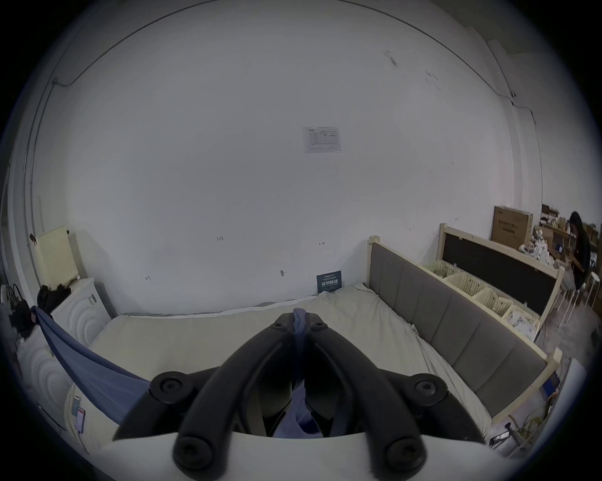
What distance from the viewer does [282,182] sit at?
97.3cm

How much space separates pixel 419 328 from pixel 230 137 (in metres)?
1.371

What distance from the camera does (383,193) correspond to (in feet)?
3.647

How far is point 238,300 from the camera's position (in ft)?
3.641

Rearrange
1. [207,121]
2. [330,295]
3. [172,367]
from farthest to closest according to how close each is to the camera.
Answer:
[330,295] > [207,121] > [172,367]

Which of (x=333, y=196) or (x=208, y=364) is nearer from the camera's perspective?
(x=208, y=364)

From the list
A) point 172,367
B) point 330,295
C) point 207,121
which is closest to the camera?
point 172,367

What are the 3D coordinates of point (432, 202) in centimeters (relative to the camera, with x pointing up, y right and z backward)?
(32.4, 112.1, -122.5)

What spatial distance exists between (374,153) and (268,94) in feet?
2.521

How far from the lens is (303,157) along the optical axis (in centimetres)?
95.5

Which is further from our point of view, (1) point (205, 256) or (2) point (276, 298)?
(2) point (276, 298)

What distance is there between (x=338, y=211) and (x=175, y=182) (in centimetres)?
101.2

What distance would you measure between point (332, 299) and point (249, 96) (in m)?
1.332

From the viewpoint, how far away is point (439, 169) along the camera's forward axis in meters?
1.157

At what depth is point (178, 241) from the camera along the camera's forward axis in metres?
0.930

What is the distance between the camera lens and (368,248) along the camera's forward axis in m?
1.142

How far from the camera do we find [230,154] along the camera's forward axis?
2.848ft

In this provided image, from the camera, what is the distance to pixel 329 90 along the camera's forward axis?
851 millimetres

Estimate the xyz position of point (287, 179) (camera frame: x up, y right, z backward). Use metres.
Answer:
(0.351, -0.074, -0.973)

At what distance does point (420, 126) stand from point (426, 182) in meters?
0.474

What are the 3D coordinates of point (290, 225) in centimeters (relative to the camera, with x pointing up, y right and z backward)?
(8.8, -6.2, -105.1)

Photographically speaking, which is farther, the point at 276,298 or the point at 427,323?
the point at 276,298

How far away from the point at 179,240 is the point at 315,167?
0.936 meters
